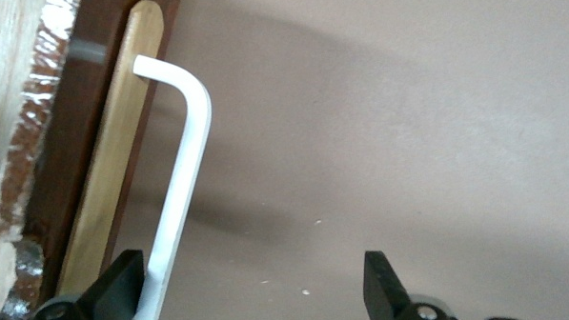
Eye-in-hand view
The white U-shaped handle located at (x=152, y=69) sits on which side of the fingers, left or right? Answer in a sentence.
In this image, the white U-shaped handle located at (x=152, y=69) sits on the gripper's left.
